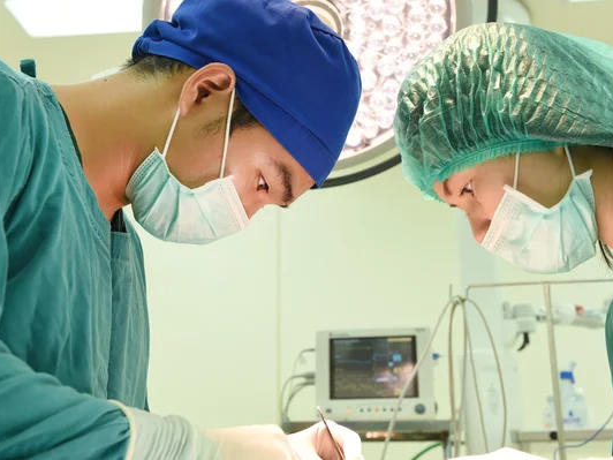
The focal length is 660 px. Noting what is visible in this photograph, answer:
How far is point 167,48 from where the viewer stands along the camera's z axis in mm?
1091

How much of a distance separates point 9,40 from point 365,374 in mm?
2000

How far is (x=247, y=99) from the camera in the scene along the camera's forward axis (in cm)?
109

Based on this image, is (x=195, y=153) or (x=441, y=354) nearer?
(x=195, y=153)

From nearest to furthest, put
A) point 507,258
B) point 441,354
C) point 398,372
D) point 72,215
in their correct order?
point 72,215
point 507,258
point 398,372
point 441,354

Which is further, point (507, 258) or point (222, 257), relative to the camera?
point (222, 257)

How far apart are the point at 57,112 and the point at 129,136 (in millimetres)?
129

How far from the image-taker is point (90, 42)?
2871 mm

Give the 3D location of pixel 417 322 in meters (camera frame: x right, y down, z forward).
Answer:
(0.53, 0.44, 3.14)

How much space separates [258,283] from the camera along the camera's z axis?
3.19m

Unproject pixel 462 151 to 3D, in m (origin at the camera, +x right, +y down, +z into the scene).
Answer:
(0.29, -0.15, 1.24)

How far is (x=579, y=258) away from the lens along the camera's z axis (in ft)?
4.08

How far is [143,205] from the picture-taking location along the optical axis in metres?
1.10

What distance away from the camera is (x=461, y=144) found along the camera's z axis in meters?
1.23

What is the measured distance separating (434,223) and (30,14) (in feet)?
6.61

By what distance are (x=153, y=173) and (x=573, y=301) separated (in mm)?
2726

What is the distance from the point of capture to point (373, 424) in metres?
2.34

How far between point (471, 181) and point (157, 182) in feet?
1.95

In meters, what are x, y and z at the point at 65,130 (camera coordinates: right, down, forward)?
(-0.34, -0.14, 0.94)

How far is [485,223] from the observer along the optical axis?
1.29 m

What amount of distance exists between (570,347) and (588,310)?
0.87m

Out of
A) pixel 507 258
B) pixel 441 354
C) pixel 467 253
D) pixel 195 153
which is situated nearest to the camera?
pixel 195 153

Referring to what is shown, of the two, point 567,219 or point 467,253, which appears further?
point 467,253
